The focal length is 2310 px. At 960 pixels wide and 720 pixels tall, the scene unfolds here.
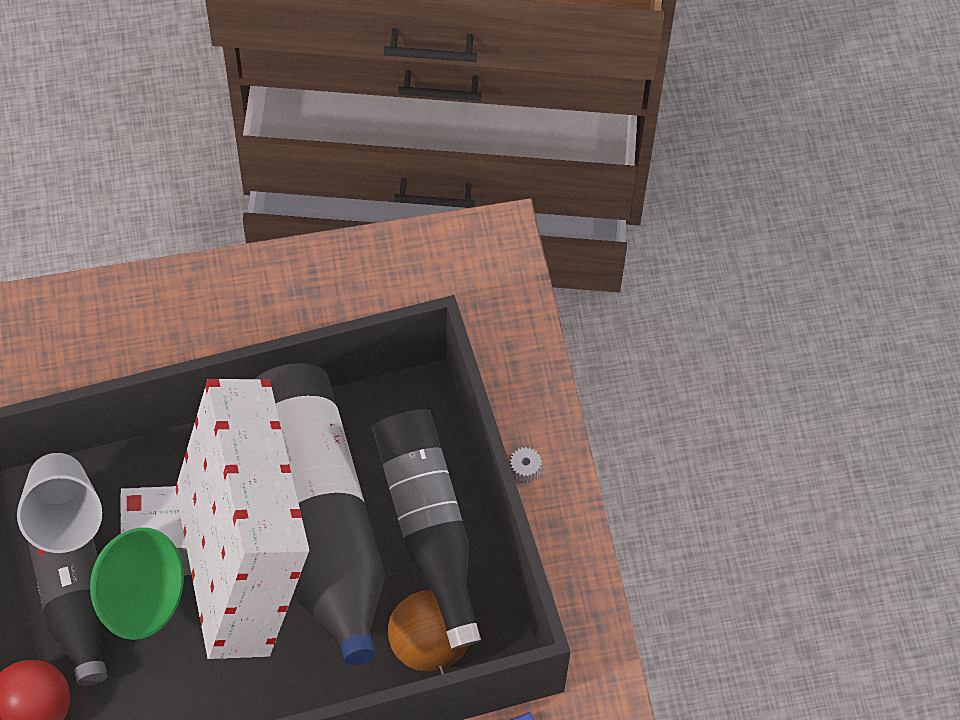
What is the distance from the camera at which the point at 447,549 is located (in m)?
2.224

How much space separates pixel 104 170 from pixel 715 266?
89.9 cm

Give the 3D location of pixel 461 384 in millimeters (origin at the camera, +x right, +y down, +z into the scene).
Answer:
(-19, 25, 2396)

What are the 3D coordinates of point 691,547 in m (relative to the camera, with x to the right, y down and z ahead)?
(0.286, 0.253, 3.121)

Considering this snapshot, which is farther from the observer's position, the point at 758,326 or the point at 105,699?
the point at 758,326

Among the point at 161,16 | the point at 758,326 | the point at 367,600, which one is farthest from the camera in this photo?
the point at 161,16

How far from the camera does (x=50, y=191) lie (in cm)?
335.3

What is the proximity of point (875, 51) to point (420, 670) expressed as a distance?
1.581m

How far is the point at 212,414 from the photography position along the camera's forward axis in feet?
7.129

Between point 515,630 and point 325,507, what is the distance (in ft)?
0.842

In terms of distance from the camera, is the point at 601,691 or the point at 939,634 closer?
the point at 601,691

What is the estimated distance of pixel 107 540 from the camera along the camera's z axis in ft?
7.752

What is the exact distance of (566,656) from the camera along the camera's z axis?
220.5 centimetres

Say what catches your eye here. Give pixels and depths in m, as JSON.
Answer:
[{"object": "cup", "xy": [58, 505], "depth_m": 2.304}, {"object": "bottle", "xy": [329, 511], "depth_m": 2.203}]

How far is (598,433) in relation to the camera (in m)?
3.195

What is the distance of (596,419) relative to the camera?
3.205 metres

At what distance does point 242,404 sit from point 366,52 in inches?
27.55

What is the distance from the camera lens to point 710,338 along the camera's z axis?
10.712 ft
